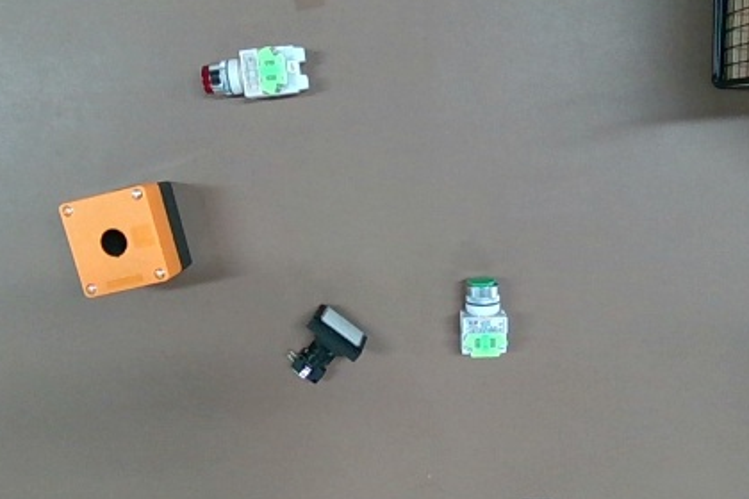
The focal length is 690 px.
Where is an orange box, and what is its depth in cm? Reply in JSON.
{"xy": [127, 234], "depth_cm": 53.1}
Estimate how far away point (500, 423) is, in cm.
61.2
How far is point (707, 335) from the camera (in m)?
0.588
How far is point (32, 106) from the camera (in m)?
0.582
